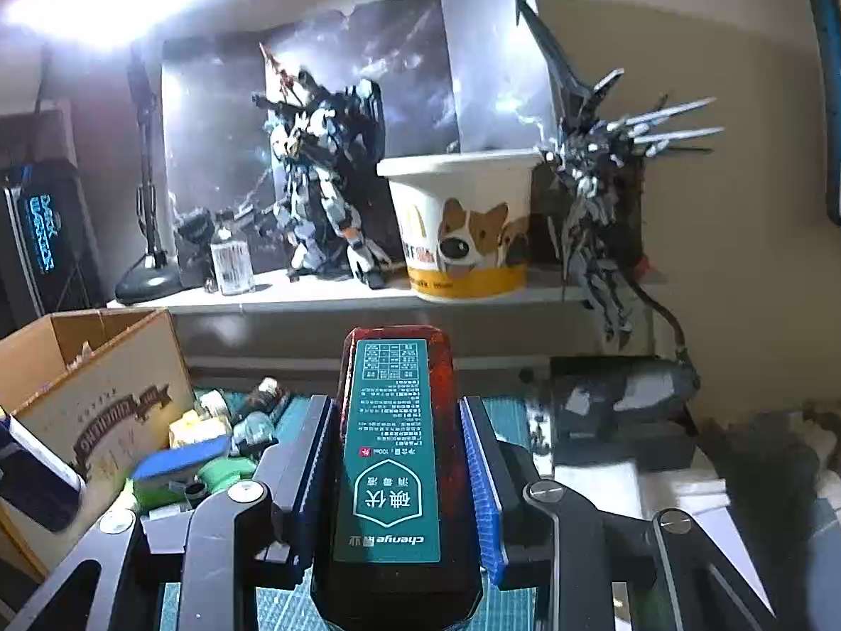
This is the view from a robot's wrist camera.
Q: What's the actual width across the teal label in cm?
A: 2.2 centimetres.
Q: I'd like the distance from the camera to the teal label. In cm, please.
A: 8.8 centimetres.
